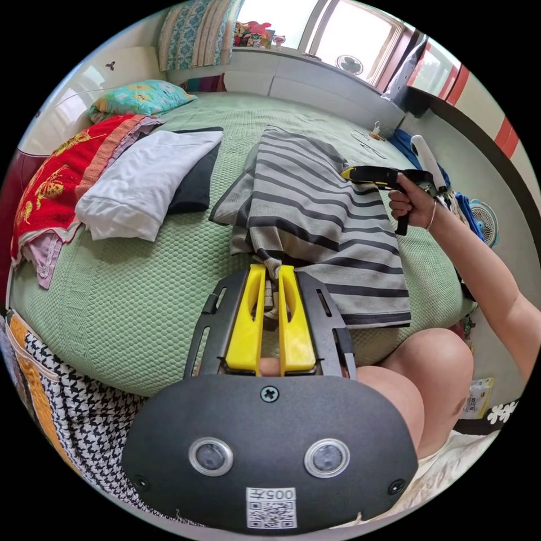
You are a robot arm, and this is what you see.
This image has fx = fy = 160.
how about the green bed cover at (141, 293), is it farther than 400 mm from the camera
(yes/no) No.
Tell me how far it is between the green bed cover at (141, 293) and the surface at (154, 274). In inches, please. ~1.4 in.
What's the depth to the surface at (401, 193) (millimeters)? ~238 mm.
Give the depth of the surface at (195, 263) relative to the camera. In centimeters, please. ~22.1 cm.
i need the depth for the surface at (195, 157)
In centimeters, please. ~25.4 cm.
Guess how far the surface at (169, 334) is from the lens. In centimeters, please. ~17.9 cm.
